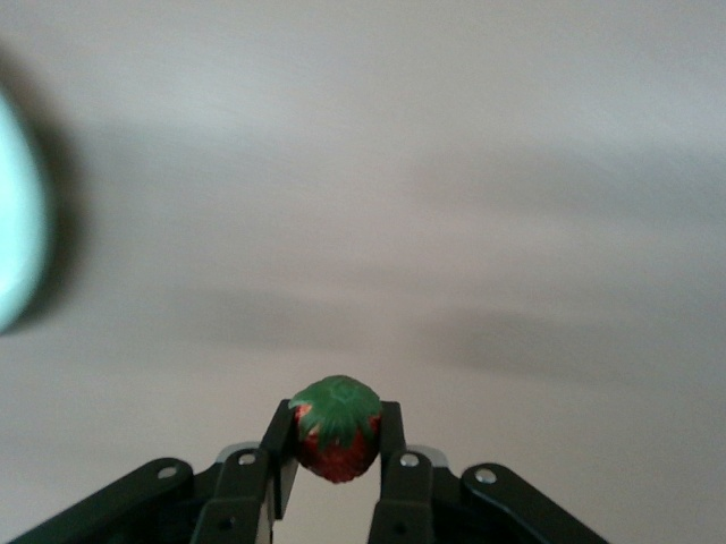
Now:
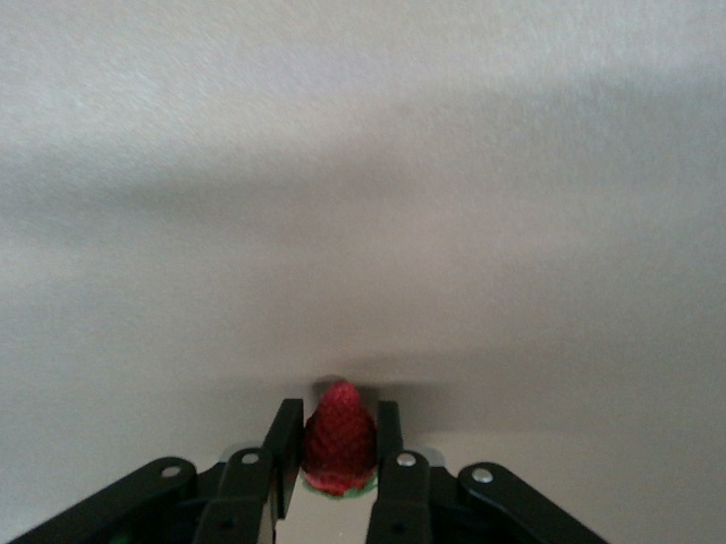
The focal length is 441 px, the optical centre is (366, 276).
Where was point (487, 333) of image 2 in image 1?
out of view
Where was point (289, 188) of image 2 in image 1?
[685, 435]
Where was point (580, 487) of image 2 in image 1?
out of view
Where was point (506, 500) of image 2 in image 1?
on the gripper
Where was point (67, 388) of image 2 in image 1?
hidden
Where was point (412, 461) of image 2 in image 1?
on the gripper
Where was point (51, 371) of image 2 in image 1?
hidden
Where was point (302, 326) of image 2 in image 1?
[658, 504]
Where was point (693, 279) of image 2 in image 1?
out of view
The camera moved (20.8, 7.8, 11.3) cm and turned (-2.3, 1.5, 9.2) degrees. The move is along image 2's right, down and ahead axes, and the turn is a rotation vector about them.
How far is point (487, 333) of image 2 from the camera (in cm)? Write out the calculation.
Same point in image 1: out of view, so can't triangulate
Estimated depth ≈ 15.3 cm
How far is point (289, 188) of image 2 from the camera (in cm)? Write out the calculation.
Same point in image 1: (685, 435)
Lens distortion: small
With the camera's turn undone = (685, 435) rotated by (2.3, -1.5, -9.2) degrees = (684, 362)
Disparity in x = 684 - 289 = 395 px
Pixels from centre = 684 - 366 = 318 px
Depth = (focal length * move right - pixels from centre * move ahead) / disparity = (441 * 20.8 - 318 * 11.3) / 395 = (9172.8 - 3593.4) / 395 = 5579.4 / 395 = 14.1 cm
